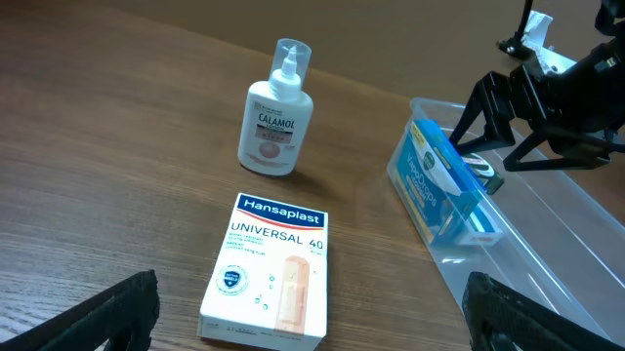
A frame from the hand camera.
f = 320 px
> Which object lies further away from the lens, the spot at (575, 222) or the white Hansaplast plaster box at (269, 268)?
spot at (575, 222)
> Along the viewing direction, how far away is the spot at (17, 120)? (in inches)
12.1
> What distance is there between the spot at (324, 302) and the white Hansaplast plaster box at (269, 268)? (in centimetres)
4.5
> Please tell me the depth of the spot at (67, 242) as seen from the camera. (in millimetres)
236
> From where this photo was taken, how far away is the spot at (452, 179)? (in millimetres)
303
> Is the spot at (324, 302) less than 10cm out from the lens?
no
